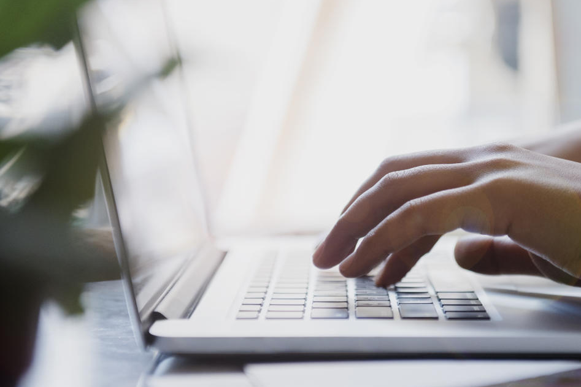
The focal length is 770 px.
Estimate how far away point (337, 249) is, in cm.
39.2
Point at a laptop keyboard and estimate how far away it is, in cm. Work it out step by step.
Location: (352, 295)
Endpoints: (247, 288), (480, 302)
Span in the image = sqrt((480 - 247)^2 + (302 - 288)^2) = 233 px
Physical span: about 11.5 cm
Depth = focal length * physical span / span in the image = 770 * 11.5 / 233 = 38.0 cm
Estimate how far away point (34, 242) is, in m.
0.23
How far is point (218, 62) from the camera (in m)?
0.23
